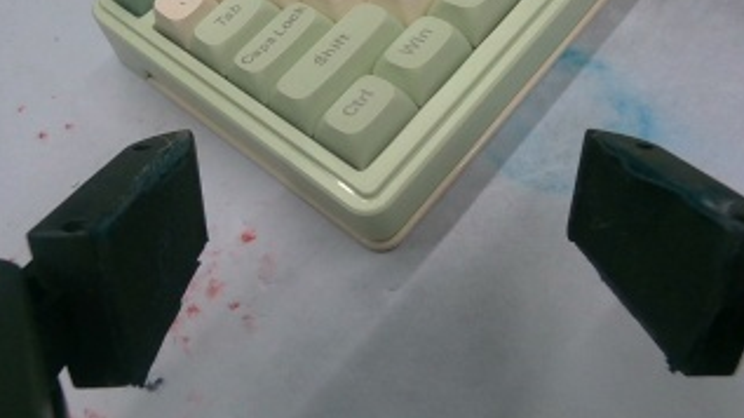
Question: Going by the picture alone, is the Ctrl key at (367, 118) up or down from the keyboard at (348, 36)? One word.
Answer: down

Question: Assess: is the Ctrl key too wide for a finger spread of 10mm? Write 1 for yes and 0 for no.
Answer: 1

